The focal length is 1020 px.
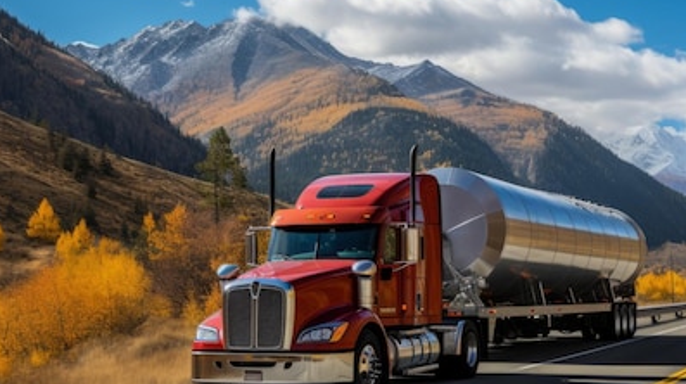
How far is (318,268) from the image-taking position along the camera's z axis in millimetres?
14854

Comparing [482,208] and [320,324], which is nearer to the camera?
[320,324]

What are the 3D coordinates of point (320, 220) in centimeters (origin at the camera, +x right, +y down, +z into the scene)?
(-35, 45, 1609)

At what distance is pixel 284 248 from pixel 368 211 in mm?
1451

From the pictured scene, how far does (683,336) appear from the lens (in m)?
32.3

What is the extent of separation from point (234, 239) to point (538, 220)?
108 feet

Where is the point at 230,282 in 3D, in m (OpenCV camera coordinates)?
(-1.59, 1.29, 14.47)

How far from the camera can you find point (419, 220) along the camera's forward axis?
17.5m

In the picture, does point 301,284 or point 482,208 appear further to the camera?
point 482,208

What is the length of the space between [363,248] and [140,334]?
25744 millimetres

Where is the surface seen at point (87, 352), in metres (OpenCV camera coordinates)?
(-8.92, 5.59, 35.83)

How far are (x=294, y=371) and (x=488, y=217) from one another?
8.77 m

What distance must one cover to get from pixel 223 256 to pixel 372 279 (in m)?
37.5

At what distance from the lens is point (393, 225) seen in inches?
637

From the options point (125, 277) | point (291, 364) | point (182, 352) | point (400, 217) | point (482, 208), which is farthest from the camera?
point (125, 277)

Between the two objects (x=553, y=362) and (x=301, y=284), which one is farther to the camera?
(x=553, y=362)

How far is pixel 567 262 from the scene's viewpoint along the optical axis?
26183mm

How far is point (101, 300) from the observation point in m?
42.2

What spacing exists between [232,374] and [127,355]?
18674 mm

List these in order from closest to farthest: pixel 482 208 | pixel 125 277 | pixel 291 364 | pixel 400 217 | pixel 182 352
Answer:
pixel 291 364 → pixel 400 217 → pixel 482 208 → pixel 182 352 → pixel 125 277

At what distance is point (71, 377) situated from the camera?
69.8 ft

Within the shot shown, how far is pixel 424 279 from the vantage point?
57.1 feet

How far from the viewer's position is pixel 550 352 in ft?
84.5
